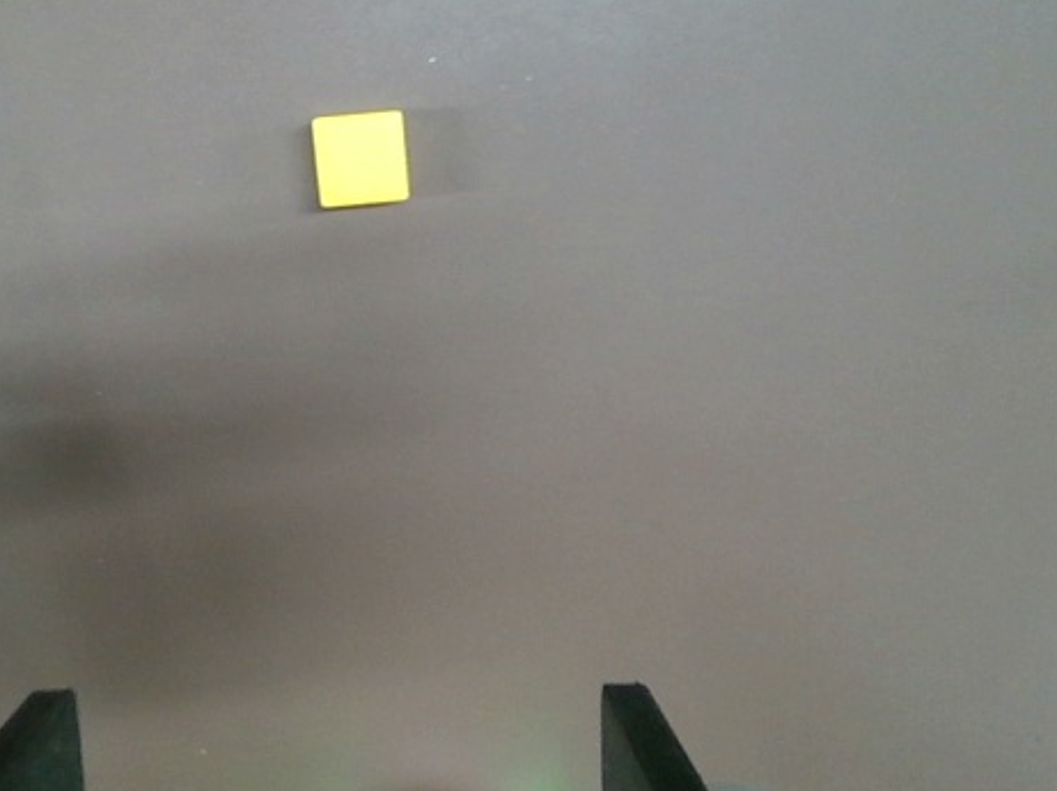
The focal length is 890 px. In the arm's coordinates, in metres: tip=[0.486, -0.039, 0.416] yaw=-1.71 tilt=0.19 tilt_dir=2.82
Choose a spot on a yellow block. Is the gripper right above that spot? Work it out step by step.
Yellow block: pixel (361, 161)
Where the gripper would land: (399, 273)
Error right in the picture ~ -0.020 m
Error up in the picture ~ 0.073 m
Picture right, in the arm's axes = (cos(yaw), sin(yaw)) = (cos(-1.71), sin(-1.71)) = (-0.139, -0.990)
Picture up, in the arm's axes = (-sin(yaw), cos(yaw)) = (0.990, -0.139)
Move = error right * picture right + error up * picture up = -0.020 * (-0.139, -0.990) + 0.073 * (0.990, -0.139) = (0.075, 0.010) m
Target = tip + move = (0.486, -0.039) + (0.075, 0.010) = (0.561, -0.029) m
Distance to move = sqrt(0.075**2 + 0.010**2) = 0.076 m
Lined up (within 0.02 m)? 0.076 >= 0.02, so no
